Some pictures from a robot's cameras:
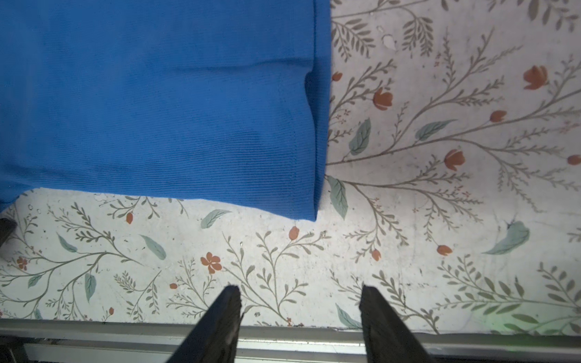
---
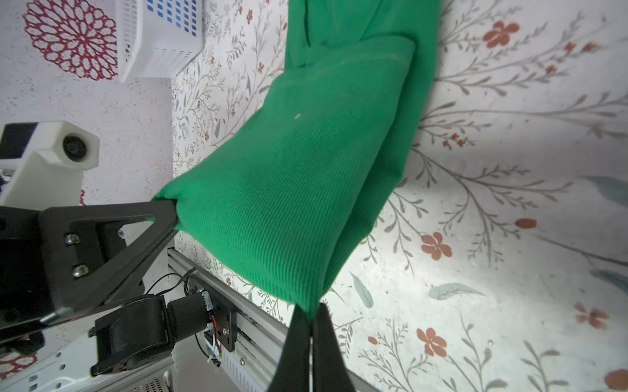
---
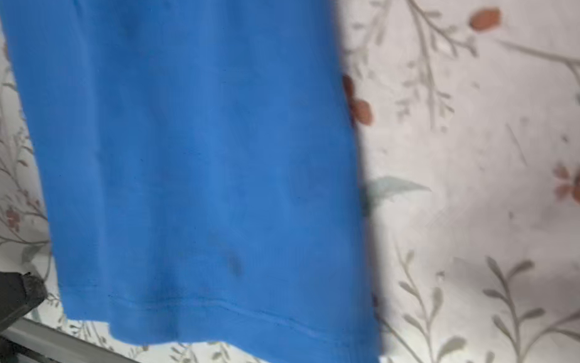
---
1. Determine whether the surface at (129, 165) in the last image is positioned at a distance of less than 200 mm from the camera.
Yes
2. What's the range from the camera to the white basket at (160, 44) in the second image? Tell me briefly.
Looks like 361 mm.
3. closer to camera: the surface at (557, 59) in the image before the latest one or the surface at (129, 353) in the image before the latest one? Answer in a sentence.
It looks like the surface at (557, 59) in the image before the latest one is nearer.
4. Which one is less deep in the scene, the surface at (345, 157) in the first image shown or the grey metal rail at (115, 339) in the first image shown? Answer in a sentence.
I'd say the surface at (345, 157) in the first image shown.
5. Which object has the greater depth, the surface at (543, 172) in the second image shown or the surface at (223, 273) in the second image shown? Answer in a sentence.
The farther one is the surface at (223, 273) in the second image shown.
